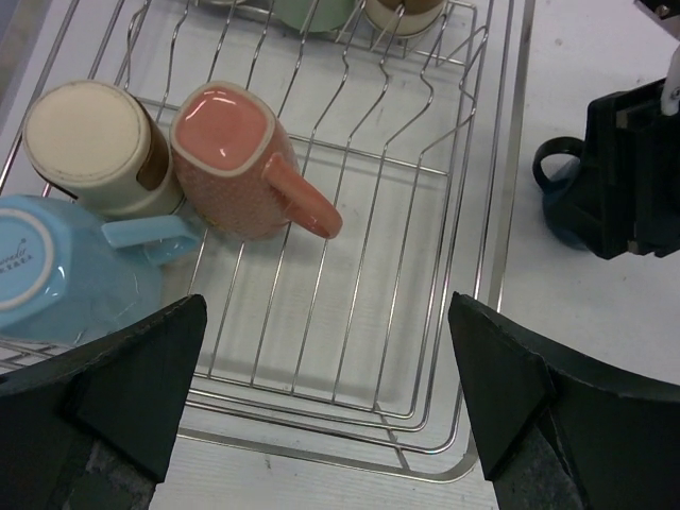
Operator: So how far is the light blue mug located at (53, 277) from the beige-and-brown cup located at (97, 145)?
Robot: 7.9 centimetres
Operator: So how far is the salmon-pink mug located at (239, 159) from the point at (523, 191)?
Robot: 26.6 centimetres
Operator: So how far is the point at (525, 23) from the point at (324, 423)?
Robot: 32.2 centimetres
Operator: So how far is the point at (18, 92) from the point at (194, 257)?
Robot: 20.4 centimetres
